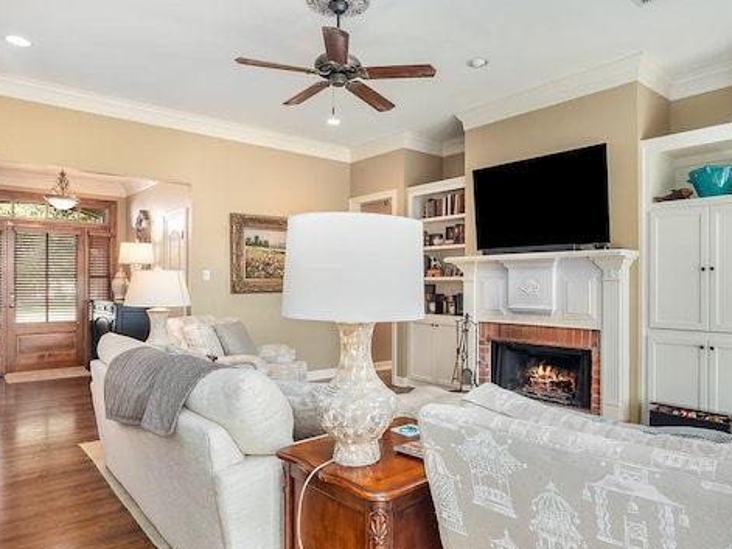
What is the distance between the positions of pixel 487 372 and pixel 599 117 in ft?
7.95

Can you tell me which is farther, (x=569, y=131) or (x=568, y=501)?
(x=569, y=131)

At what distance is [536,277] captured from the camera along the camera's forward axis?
170 inches

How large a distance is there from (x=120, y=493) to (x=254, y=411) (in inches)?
72.6

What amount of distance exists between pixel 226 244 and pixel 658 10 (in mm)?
4516

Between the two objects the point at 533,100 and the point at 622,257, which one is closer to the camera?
the point at 622,257

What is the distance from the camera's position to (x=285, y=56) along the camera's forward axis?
13.1 feet

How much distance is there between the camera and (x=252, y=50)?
3895 millimetres

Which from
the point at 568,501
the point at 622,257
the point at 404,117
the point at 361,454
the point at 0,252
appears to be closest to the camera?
the point at 568,501

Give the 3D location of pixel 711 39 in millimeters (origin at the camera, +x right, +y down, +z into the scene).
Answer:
(2443, -1657, 3484)

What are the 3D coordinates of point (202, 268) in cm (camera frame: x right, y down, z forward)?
(-175, -6, 566)

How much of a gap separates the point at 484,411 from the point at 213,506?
1.14 metres

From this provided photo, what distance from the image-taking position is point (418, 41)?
12.0 feet

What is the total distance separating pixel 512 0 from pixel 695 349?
2.72 m

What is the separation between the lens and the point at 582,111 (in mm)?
4191

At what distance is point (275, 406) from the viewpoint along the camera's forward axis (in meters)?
1.79

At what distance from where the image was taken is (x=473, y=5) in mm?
3160

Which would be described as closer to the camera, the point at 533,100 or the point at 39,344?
the point at 533,100

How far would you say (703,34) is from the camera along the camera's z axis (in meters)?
3.42

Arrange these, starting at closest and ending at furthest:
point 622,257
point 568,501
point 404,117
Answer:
point 568,501 < point 622,257 < point 404,117

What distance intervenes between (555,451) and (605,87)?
12.8ft

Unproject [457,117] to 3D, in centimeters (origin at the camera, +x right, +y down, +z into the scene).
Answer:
(95, -160, 522)

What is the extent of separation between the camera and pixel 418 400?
2337 millimetres
